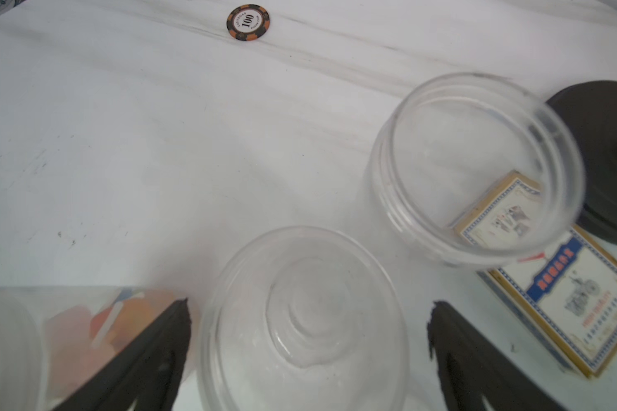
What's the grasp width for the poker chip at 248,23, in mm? Somewhere near 41 millimeters.
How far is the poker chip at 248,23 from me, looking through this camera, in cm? Depth: 25.4 centimeters.
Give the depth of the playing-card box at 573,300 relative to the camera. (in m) About 0.148 meters from the camera.
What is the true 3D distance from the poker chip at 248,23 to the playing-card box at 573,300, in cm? ~29.2 centimeters
